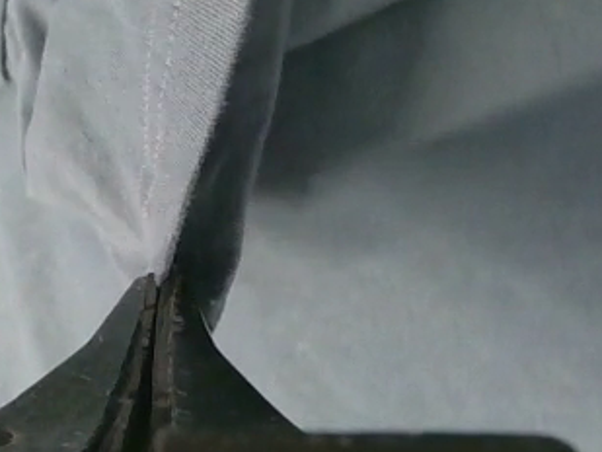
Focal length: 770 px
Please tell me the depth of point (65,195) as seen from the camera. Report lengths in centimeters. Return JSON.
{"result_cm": 19.8}
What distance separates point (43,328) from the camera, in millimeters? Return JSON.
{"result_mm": 274}
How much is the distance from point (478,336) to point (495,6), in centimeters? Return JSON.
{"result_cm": 6.8}
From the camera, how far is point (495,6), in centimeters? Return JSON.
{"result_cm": 13.0}
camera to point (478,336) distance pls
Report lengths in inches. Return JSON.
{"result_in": 6.5}
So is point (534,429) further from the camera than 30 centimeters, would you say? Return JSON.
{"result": false}
